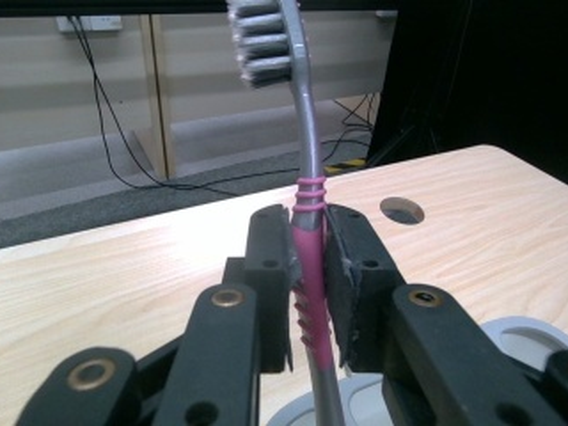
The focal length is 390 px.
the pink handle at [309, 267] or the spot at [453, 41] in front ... The pink handle at [309, 267].
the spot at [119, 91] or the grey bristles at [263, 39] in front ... The grey bristles at [263, 39].
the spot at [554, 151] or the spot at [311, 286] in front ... The spot at [311, 286].
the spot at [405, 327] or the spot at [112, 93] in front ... The spot at [405, 327].
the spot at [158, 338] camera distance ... 28.0 cm.
